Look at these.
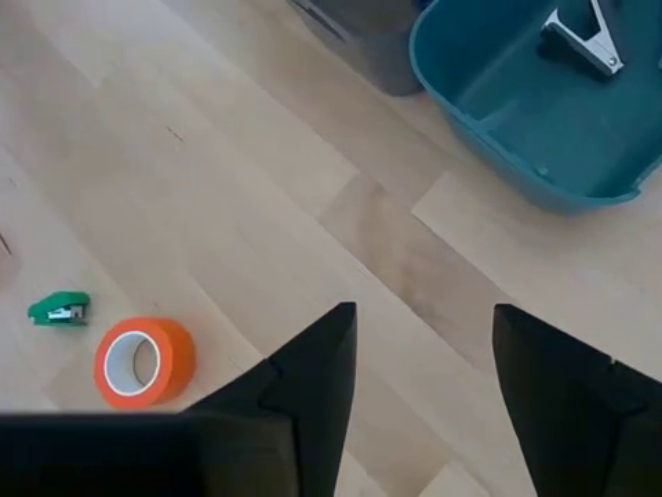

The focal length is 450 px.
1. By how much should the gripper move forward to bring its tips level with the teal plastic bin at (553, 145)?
approximately 19.8 centimetres
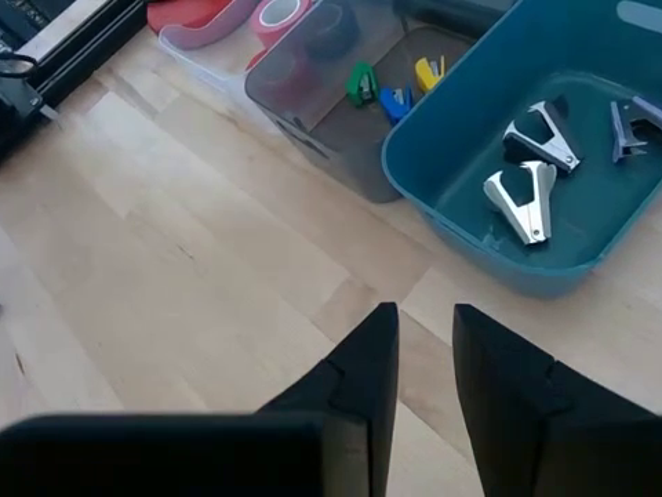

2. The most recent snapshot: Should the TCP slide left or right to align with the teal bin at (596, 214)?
right
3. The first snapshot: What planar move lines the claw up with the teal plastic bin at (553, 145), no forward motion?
9.7 centimetres right and 1.5 centimetres up
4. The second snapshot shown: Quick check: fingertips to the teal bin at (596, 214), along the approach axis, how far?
approximately 19.5 centimetres
